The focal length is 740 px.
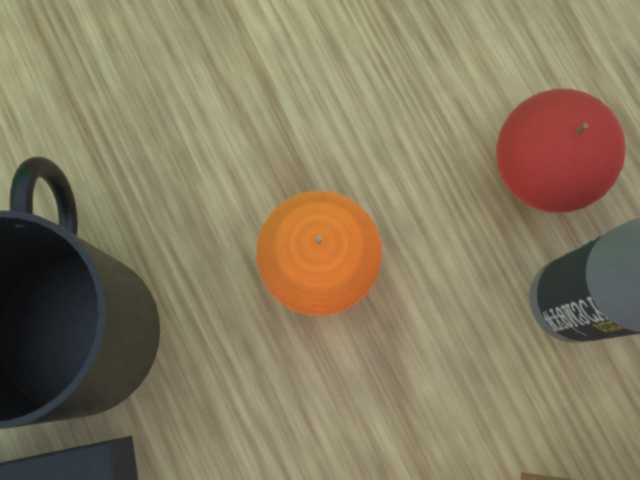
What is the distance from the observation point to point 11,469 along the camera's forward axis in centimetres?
35.3

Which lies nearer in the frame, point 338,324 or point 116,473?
point 116,473

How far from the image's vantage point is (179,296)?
414mm

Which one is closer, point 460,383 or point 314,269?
point 314,269

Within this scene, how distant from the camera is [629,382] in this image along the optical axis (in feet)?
1.328

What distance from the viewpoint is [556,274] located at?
369 mm

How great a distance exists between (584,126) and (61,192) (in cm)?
26.5

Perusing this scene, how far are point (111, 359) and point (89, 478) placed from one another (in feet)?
0.223

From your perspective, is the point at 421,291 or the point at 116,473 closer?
the point at 116,473

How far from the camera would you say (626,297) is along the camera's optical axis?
29.9 centimetres

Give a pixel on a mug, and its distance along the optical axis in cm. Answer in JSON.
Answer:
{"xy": [65, 312], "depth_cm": 40.9}

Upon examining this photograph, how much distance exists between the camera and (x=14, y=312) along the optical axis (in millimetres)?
409

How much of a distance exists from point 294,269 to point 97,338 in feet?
0.328

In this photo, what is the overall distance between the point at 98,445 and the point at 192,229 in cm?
12.9

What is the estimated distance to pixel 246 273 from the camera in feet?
1.367

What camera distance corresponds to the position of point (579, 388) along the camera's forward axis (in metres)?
0.404

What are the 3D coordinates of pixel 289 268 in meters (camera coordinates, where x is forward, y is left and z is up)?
(0.360, 0.015, -0.014)

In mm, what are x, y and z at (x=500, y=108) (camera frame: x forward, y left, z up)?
(435, -106, 78)
